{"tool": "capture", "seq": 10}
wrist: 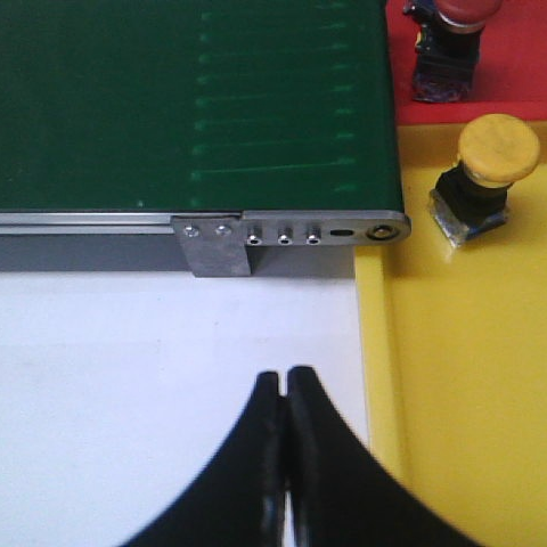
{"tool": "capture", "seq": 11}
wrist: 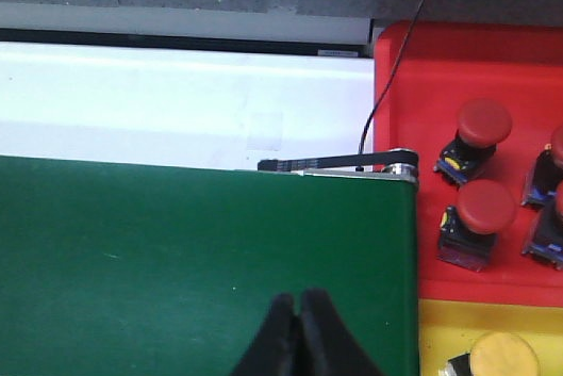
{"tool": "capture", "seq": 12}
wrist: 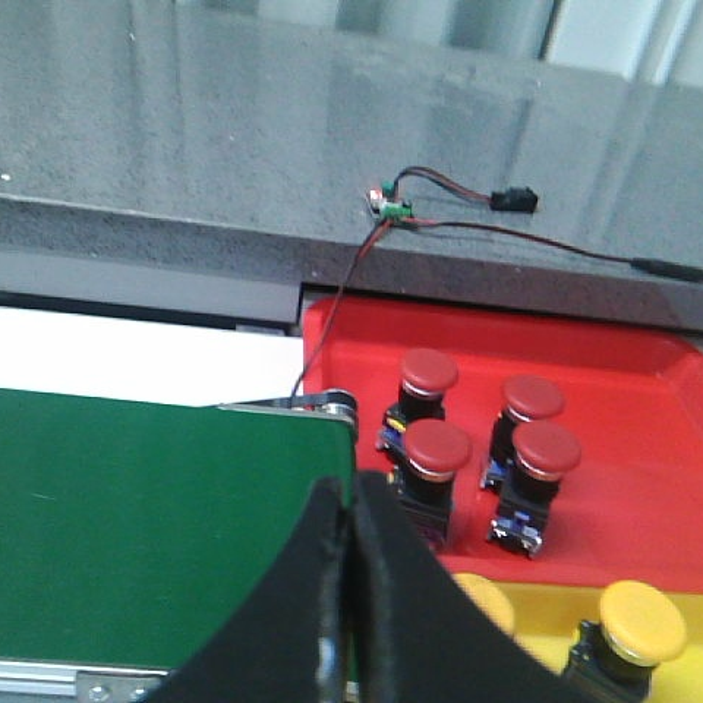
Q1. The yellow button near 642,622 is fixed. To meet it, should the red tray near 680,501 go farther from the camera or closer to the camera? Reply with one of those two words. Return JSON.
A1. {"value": "closer"}

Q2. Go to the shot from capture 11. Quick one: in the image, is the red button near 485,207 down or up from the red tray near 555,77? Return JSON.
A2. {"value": "down"}

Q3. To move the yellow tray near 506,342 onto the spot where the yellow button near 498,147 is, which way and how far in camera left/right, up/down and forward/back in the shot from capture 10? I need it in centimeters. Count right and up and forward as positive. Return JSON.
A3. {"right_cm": -1.9, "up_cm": 9.7, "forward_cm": -3.8}

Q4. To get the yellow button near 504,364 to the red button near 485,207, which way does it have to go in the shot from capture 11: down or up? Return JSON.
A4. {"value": "up"}

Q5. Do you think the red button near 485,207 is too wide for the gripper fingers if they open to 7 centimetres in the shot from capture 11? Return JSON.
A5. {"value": false}

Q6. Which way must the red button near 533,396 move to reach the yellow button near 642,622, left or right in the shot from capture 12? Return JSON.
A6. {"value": "right"}

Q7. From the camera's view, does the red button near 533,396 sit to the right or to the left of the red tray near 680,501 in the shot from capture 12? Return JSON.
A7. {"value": "left"}

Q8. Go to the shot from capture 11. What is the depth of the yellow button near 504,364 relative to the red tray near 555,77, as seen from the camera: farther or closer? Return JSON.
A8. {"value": "closer"}

